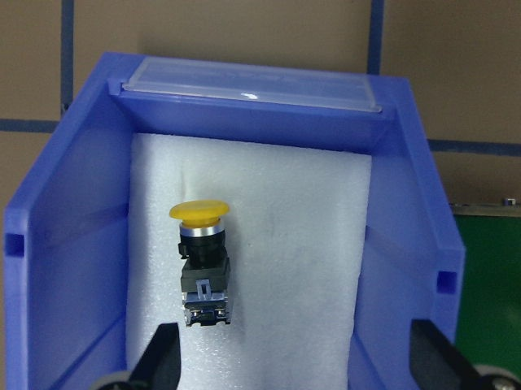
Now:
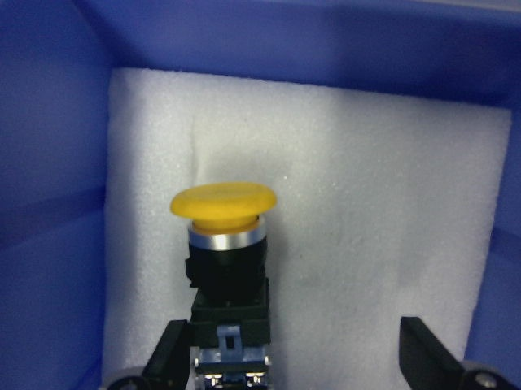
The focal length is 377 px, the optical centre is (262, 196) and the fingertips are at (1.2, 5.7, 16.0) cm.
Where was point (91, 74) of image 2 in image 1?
[122, 139]
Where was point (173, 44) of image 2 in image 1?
[170, 122]
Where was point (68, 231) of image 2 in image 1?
[109, 229]
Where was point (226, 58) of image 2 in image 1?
[201, 128]
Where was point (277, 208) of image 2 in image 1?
[233, 215]
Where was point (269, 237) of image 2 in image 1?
[227, 231]
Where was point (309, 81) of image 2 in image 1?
[250, 140]
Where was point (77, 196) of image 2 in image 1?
[113, 209]
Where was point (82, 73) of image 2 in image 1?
[118, 140]
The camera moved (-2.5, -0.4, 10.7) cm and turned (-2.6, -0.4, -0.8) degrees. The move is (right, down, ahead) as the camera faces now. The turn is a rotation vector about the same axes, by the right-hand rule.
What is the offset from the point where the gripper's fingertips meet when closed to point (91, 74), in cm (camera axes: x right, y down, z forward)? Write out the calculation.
Same point in image 1: (122, 139)
Lens distortion: small
Corrected for the turn = (122, 139) rotated by (2.6, 0.4, 0.8) degrees = (125, 120)
Parallax in y = 120 - 74 = 46 px
Pixels from centre = 120 - 196 = -76 px
Depth = (focal length * move down - pixels from centre * move ahead) / parallax = (377 * (-0.4) - (-76) * 10.7) / 46 = (-150.8 - (-813.2)) / 46 = 662.4 / 46 = 14.4 cm
Right of the camera = (x - centre x) * depth / focal length = (91 - 262) * 14.4 / 377 = -6.5 cm
Down from the camera = (y - centre y) * depth / focal length = (74 - 196) * 14.4 / 377 = -4.7 cm
From the fingertips = (right, down, depth) - fingertips = (-6.5, -4.7, 14.4) - (1.2, 5.7, 16.0) = (-7.7, -10.4, -1.6) cm
Would closing now pinch that exact spot? no
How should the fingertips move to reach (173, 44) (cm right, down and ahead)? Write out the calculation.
Same point in image 1: (170, 122)
Lens distortion: small
Corrected for the turn = (170, 122) rotated by (2.6, 0.4, 0.8) degrees = (173, 103)
Parallax in y = 103 - 44 = 59 px
Pixels from centre = 103 - 196 = -93 px
Depth = (focal length * move down - pixels from centre * move ahead) / parallax = (377 * (-0.4) - (-93) * 10.7) / 59 = (-150.8 - (-995.1)) / 59 = 844.3 / 59 = 14.3 cm
Right of the camera = (x - centre x) * depth / focal length = (173 - 262) * 14.3 / 377 = -3.4 cm
Down from the camera = (y - centre y) * depth / focal length = (44 - 196) * 14.3 / 377 = -5.8 cm
From the fingertips = (right, down, depth) - fingertips = (-3.4, -5.8, 14.3) - (1.2, 5.7, 16.0) = (-4.6, -11.5, -1.7) cm
Would closing now pinch that exact spot? no
